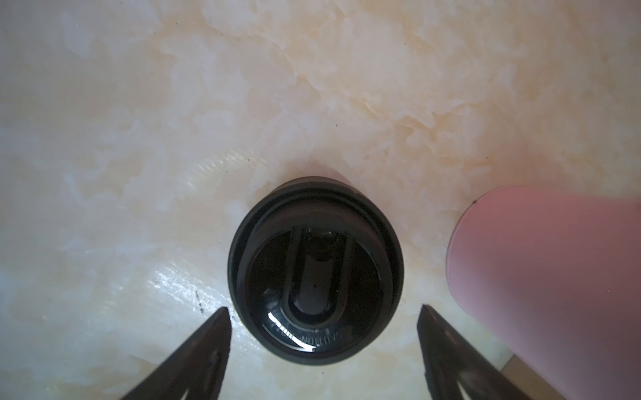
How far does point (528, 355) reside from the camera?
12.3 cm

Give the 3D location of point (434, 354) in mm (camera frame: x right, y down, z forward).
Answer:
(37, 52, 76)

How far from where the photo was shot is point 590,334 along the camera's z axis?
9.1 cm

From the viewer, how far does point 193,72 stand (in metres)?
0.131

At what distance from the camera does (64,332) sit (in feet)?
0.454

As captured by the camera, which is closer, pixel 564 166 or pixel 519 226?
pixel 519 226

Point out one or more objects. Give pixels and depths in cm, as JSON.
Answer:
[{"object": "black lid", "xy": [315, 263], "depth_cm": 10.1}]

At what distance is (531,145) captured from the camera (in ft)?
0.559

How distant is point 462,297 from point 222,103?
20.6cm

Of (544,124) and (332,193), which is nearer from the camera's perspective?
(332,193)

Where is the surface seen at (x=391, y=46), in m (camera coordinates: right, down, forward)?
(0.044, -0.088, 0.146)

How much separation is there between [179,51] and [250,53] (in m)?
0.040

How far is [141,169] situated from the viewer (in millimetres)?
134

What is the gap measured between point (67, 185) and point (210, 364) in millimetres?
131

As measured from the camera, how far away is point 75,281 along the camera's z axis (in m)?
0.136

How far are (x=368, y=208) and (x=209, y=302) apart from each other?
0.122m

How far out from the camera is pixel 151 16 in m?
0.125

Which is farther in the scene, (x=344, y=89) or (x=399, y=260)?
(x=344, y=89)
